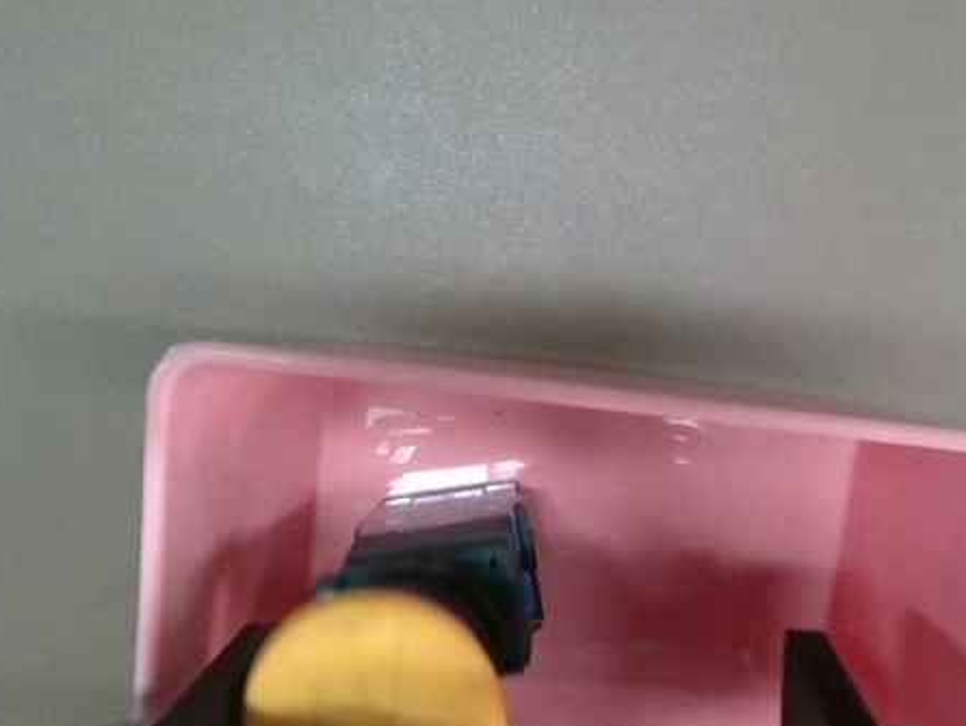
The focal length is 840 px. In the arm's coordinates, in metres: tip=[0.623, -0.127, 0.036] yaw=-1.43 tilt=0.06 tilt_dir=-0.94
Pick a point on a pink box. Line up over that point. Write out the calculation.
Pink box: at (711, 521)
Spot straight below the gripper: (543, 604)
Gap right in the image ~ 0.041 m
Gap up in the image ~ 0.013 m
Image right, in the arm's axes = (cos(yaw), sin(yaw)) = (cos(-1.43), sin(-1.43)) = (0.140, -0.990)
Image up, in the arm's axes = (-sin(yaw), cos(yaw)) = (0.990, 0.140)
Move = gap right * image right + gap up * image up = 0.041 * (0.140, -0.990) + 0.013 * (0.990, 0.140) = (0.019, -0.039) m
New position = tip + move = (0.623, -0.127) + (0.019, -0.039) = (0.642, -0.166) m
Length of the move = sqrt(0.019**2 + (-0.039)**2) = 0.043 m
Lined up before moving (within 0.02 m)? 0.043 >= 0.02, so no
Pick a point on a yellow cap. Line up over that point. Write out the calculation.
Yellow cap: at (373, 698)
Spot straight below the gripper: (543, 604)
Gap right in the image ~ -0.023 m
Gap up in the image ~ 0.015 m (as if seen from straight overhead; perspective puts the point's pixel below the landing spot)
Image right, in the arm's axes = (cos(yaw), sin(yaw)) = (cos(-1.43), sin(-1.43)) = (0.140, -0.990)
Image up, in the arm's axes = (-sin(yaw), cos(yaw)) = (0.990, 0.140)
Move = gap right * image right + gap up * image up = -0.023 * (0.140, -0.990) + 0.015 * (0.990, 0.140) = (0.012, 0.025) m
New position = tip + move = (0.623, -0.127) + (0.012, 0.025) = (0.635, -0.102) m
Length of the move = sqrt(0.012**2 + 0.025**2) = 0.028 m
Lined up before moving (within 0.02 m)? 0.028 >= 0.02, so no
